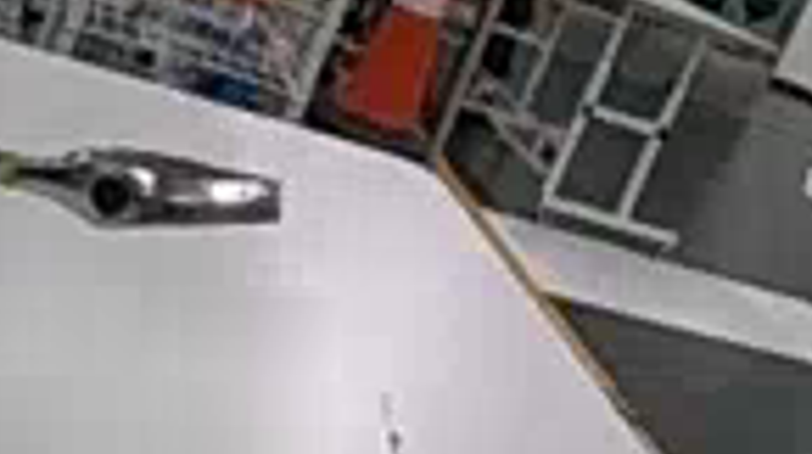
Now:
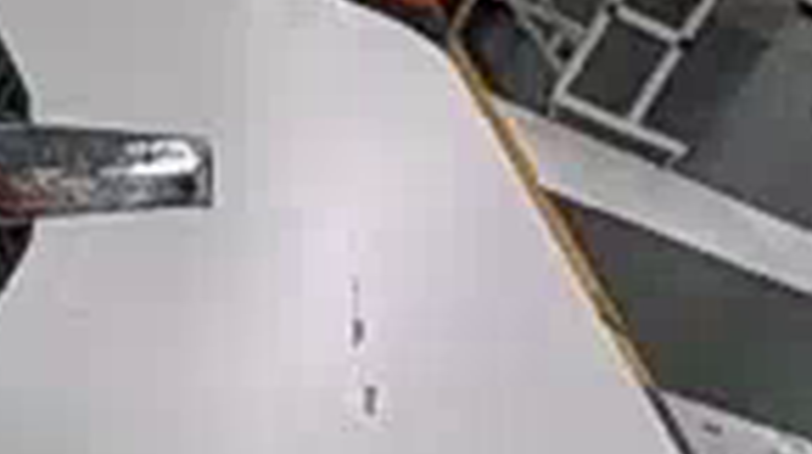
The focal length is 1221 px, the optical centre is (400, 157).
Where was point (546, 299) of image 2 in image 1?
[556, 397]
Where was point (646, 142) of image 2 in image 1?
[638, 235]
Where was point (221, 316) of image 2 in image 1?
[266, 445]
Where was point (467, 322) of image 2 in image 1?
[487, 426]
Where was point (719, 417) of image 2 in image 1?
out of view
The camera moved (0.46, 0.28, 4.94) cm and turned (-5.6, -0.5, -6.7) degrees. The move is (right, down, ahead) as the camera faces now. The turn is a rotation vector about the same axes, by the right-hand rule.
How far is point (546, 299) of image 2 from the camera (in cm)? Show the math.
Match in image 1: (556, 397)
Lens distortion: small
Without the rotation = (556, 397) rotated by (5.6, 0.5, 6.7) degrees = (543, 292)
Disparity in y = 292 − 299 = -7 px, too small to triangulate
Estimated depth ≈ 52.6 cm
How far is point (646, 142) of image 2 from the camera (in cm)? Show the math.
Match in image 1: (638, 235)
Lens distortion: small
Without the rotation = (638, 235) rotated by (5.6, 0.5, 6.7) degrees = (645, 144)
Disparity in y = 144 − 142 = 2 px, too small to triangulate
Estimated depth ≈ 382.9 cm
